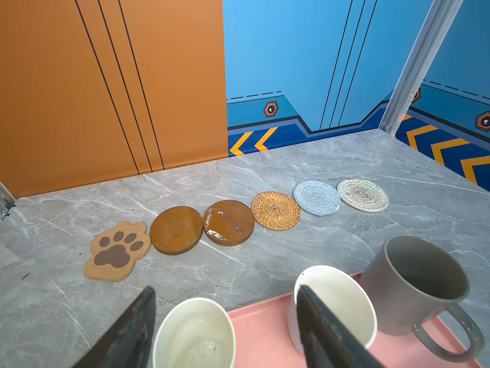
[INFO] the paw-shaped coaster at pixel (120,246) distance (gripper tips): 38.1 centimeters
[INFO] wrist-cam gripper alignment to the tray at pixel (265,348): 5.6 centimeters to the right, 23.2 centimeters down
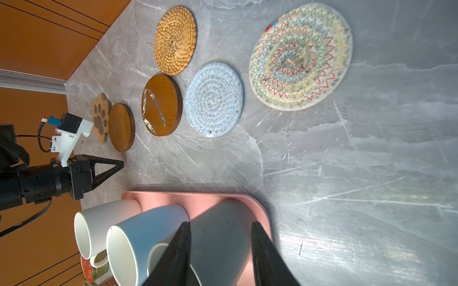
[INFO] the whitish woven round coaster at pixel (301,56) distance (gripper tips): 17.9 centimeters
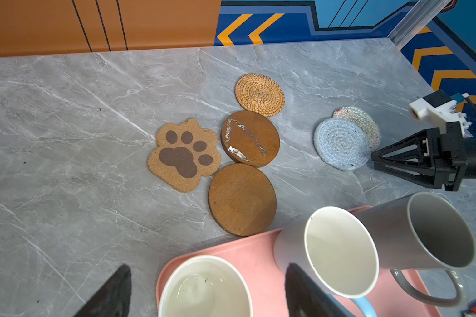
[INFO] the tan paw coaster at pixel (184,158) distance (gripper tips): 26.0 centimeters
